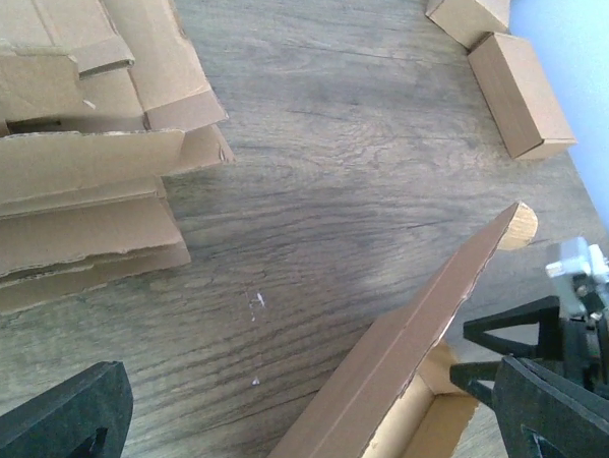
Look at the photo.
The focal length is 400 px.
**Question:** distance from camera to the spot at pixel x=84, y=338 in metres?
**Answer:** 0.260 m

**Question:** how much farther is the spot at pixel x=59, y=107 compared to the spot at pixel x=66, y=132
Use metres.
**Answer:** 0.050 m

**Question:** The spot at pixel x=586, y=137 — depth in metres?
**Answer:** 0.685 m

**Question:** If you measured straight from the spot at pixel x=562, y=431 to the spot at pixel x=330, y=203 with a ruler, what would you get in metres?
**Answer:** 0.333 m

